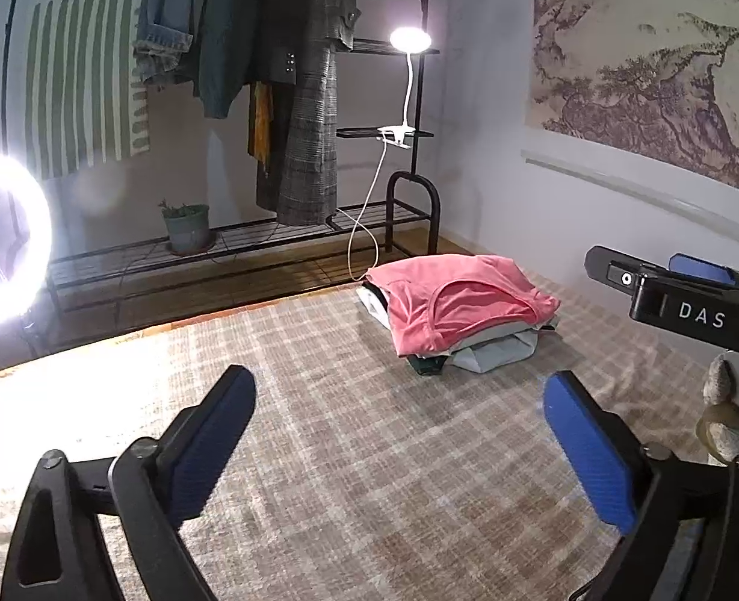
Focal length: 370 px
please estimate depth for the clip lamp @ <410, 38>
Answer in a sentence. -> In this image, the depth of the clip lamp @ <410, 38> is roughly 79.1cm.
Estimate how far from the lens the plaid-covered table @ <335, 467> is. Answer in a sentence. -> From the lens, the plaid-covered table @ <335, 467> is about 34.3cm away.
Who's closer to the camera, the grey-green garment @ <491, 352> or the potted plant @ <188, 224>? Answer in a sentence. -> Comparing how far the grey-green garment @ <491, 352> and the potted plant @ <188, 224> are from the camera, the nearer is the grey-green garment.
